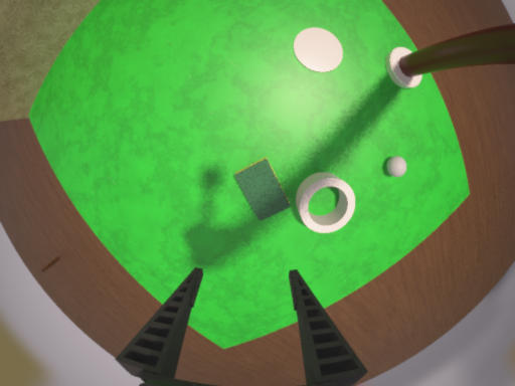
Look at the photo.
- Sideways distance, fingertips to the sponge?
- About 0.7 inches to the right.
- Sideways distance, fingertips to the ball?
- About 11.0 inches to the right.
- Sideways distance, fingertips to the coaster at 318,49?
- About 4.8 inches to the right.
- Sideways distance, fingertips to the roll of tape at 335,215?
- About 6.4 inches to the right.
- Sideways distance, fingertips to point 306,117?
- About 3.9 inches to the right.
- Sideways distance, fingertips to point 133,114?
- About 9.8 inches to the left.
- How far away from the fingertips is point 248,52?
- My estimate: 14.2 inches.
